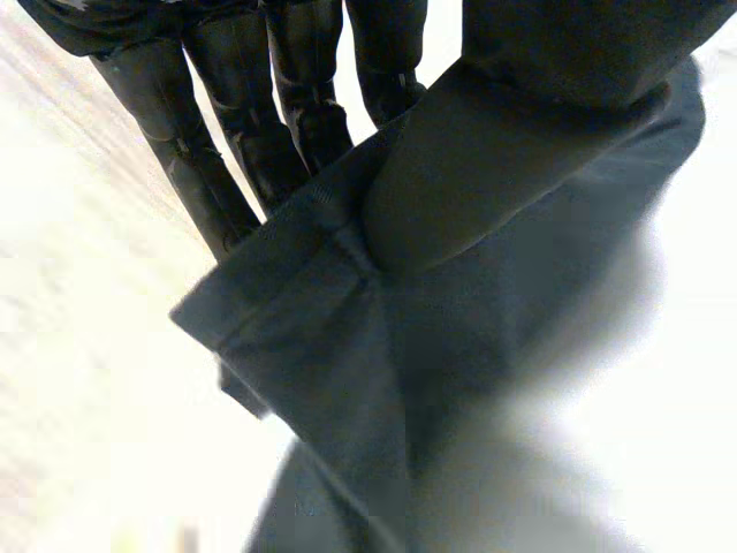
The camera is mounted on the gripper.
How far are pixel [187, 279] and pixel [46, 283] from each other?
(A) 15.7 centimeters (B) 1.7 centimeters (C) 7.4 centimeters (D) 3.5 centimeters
A
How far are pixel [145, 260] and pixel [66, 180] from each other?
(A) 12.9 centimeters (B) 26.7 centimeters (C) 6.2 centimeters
A
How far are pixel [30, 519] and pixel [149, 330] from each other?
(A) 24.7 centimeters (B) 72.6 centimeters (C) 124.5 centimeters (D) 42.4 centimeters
A
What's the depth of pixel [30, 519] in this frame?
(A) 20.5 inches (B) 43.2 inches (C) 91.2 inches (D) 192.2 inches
A
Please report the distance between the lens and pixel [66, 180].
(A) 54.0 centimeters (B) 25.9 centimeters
A
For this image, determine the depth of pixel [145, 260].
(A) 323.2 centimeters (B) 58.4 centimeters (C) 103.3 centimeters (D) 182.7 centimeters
B
